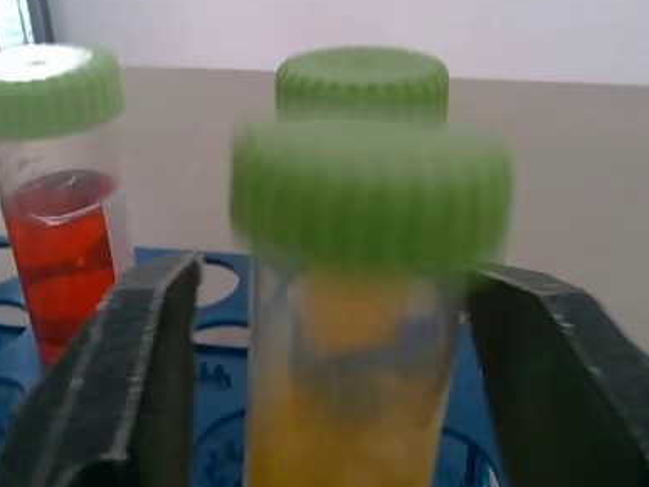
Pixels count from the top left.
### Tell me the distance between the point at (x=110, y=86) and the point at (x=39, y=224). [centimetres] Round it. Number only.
4

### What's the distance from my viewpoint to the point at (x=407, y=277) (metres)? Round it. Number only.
0.08

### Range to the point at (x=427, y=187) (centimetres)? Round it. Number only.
8

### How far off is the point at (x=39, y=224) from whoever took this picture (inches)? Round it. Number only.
6

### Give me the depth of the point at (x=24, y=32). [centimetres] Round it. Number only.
87

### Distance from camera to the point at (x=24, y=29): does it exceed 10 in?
yes

